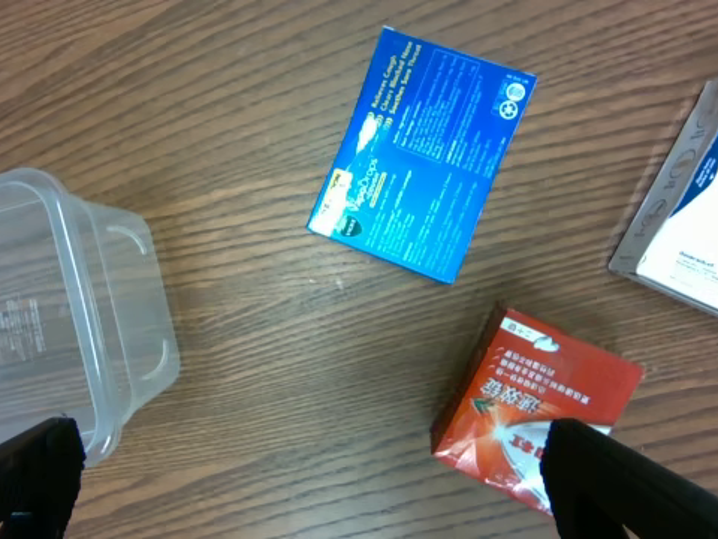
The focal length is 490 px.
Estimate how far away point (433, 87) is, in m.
0.25
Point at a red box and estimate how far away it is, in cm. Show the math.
Position in the image: (543, 379)
Edges: (494, 485), (570, 338)
Size in the image = √((570 - 494)² + (485 - 338)²) = 165 px
Physical size ≈ 8.4 cm
Depth = focal length · physical size / size in the image = 490 · 8.4 / 165 = 24.9 cm
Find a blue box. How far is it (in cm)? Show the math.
Position in the image: (440, 105)
Edges: (381, 258), (460, 54)
Size in the image = √((460 - 381)² + (258 - 54)²) = 219 px
Physical size ≈ 11.0 cm
Depth = focal length · physical size / size in the image = 490 · 11.0 / 219 = 24.6 cm
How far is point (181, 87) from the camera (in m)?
0.30
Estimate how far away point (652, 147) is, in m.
0.26
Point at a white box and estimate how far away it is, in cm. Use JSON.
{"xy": [703, 247], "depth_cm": 22.1}
